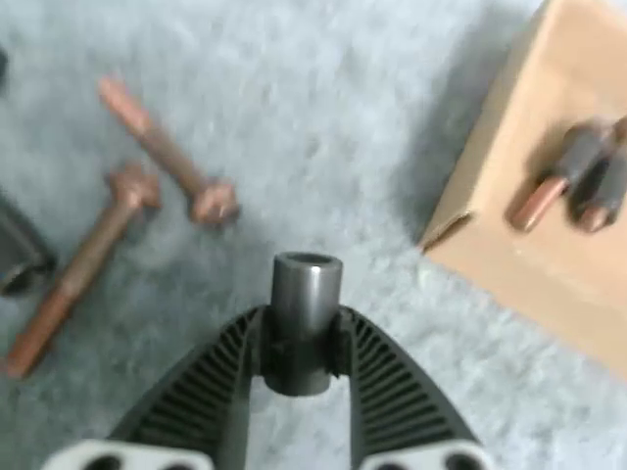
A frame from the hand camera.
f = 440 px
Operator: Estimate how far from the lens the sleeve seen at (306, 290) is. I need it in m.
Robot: around 0.12 m
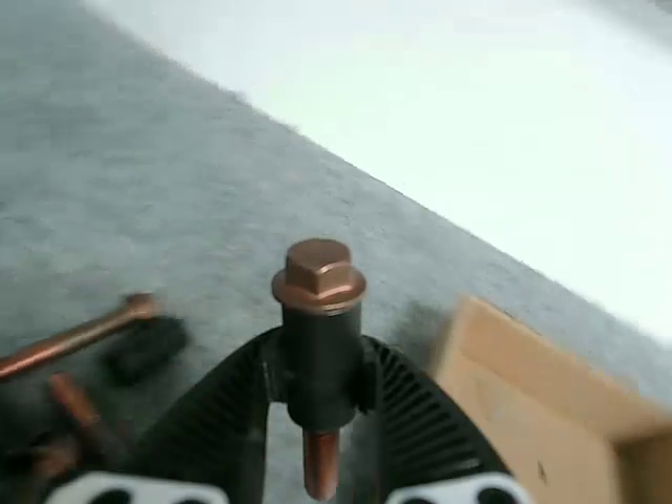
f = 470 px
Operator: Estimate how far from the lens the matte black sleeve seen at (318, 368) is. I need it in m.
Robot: around 0.10 m
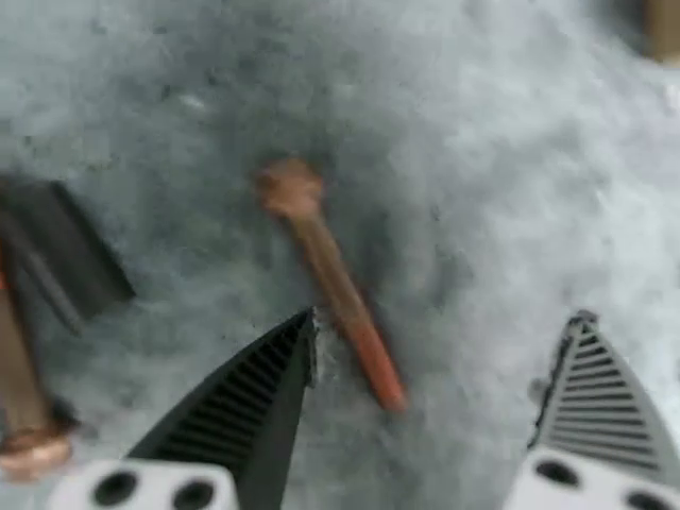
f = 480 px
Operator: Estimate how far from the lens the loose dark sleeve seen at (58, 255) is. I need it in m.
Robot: around 0.11 m
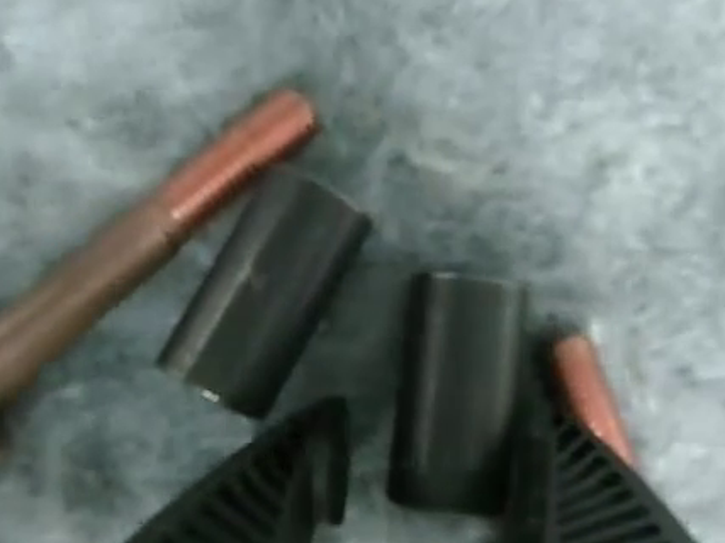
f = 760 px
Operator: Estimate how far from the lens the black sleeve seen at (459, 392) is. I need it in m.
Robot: around 0.11 m
